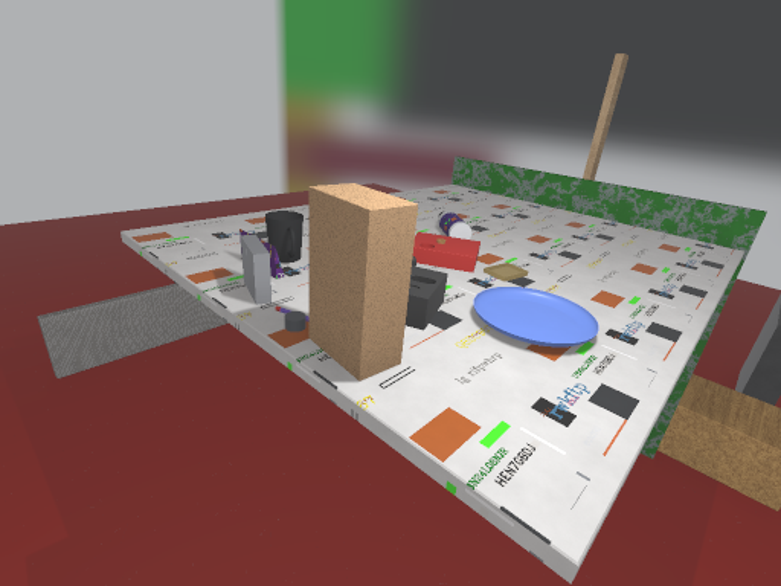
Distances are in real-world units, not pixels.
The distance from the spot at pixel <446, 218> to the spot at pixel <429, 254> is 10.6 inches.
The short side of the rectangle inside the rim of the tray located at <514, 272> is 2.4 inches.
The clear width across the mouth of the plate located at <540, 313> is 8.9 inches.
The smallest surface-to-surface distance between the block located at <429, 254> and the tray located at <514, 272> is 0.9 inches.
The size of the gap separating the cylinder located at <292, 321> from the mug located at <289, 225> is 9.7 inches.
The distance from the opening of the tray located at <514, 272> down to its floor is 0.4 inches.
